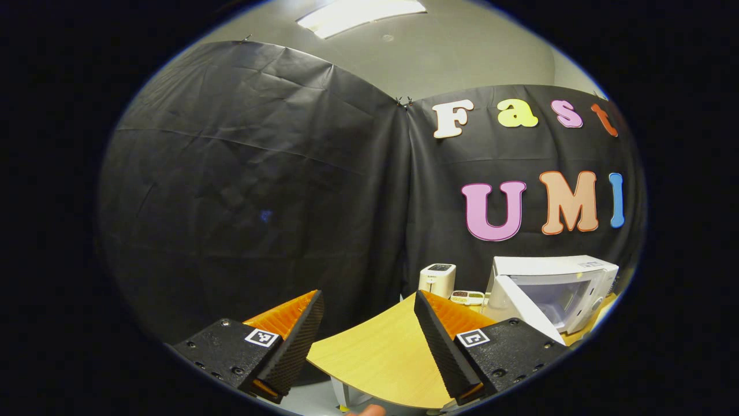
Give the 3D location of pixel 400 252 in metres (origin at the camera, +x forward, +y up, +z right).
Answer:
(0.939, -0.250, 0.170)

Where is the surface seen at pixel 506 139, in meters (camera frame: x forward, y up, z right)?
(0.656, 0.400, 0.683)

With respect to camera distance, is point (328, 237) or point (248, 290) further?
point (328, 237)

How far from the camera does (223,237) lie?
1.277 feet

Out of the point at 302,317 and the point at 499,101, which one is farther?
the point at 499,101

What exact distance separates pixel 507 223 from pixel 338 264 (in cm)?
74.2

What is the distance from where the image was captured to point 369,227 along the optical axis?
2.548ft

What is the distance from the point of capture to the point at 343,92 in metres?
0.717

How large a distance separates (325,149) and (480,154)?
72.8cm

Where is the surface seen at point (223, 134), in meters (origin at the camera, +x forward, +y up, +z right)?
(0.381, 0.259, -0.434)

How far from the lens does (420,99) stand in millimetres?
1108

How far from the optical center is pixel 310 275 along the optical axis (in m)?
0.566

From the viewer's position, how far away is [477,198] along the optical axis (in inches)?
30.03

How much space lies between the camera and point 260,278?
448 millimetres

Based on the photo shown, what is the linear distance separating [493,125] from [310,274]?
1.147 m

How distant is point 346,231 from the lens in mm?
689

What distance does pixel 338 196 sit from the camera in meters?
0.674

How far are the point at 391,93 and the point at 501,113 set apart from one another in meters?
0.854

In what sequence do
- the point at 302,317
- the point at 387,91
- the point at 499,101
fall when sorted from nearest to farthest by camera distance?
the point at 302,317 < the point at 499,101 < the point at 387,91

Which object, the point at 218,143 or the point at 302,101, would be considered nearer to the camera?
the point at 218,143

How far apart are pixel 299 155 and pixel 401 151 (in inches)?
24.71

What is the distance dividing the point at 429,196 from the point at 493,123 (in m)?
0.602

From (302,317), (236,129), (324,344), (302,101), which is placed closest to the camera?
(302,317)
